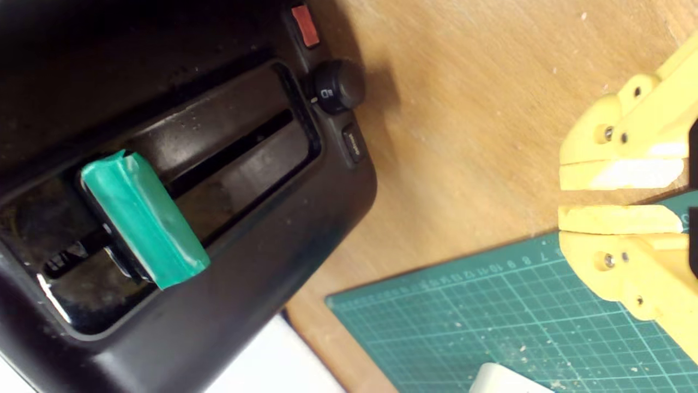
the lever range from camera	16.6 cm.
black knob position in the image	(337,86)
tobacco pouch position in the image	No tobacco pouch in view.
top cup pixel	No top cup visible.
